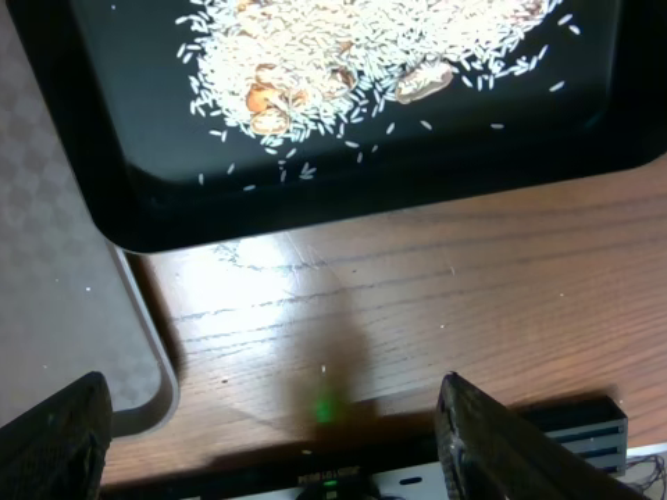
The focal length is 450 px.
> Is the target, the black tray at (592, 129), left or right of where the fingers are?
To center on the black tray at (592, 129), the arm must translate right.
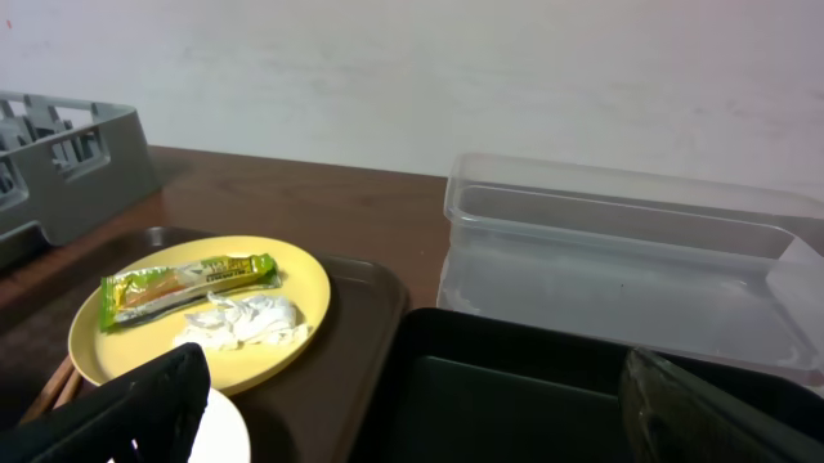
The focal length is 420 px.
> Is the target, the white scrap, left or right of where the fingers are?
To center on the white scrap, the arm must translate left.
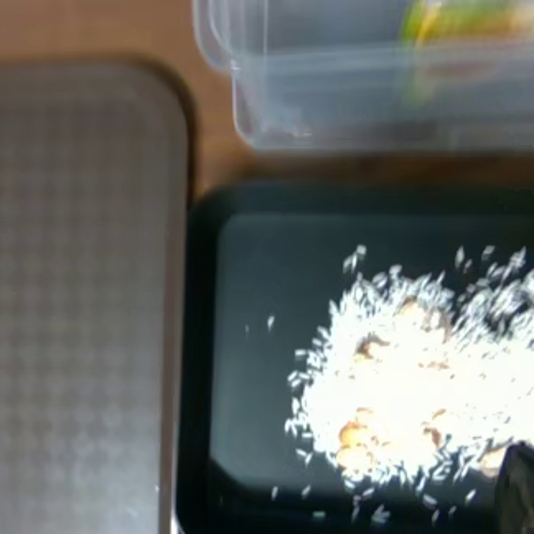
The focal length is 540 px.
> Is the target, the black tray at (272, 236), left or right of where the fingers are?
To center on the black tray, the arm must translate right.
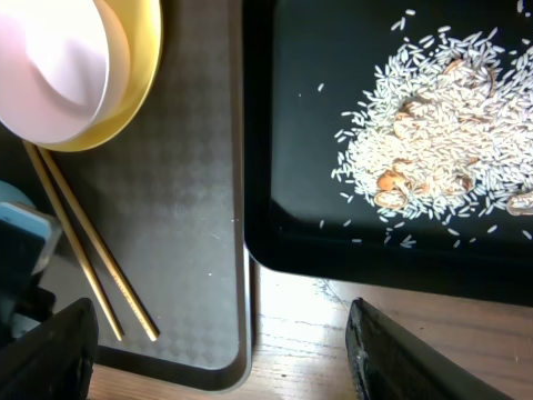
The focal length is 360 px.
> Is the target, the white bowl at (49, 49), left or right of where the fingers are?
To center on the white bowl at (49, 49), the arm must translate left.
